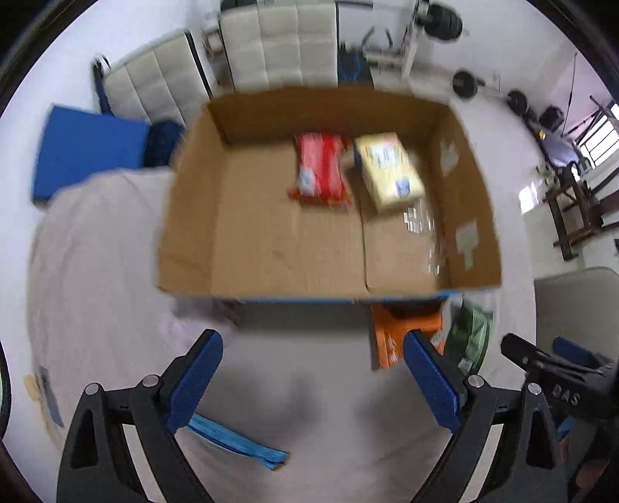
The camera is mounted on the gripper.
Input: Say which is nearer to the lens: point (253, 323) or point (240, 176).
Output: point (253, 323)
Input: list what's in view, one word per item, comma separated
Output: box, packets, table, chairs, barbell, gripper
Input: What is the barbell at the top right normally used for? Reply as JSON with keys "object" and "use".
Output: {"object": "barbell", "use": "weightlifting and strength training"}
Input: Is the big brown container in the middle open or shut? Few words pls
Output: Open at the top
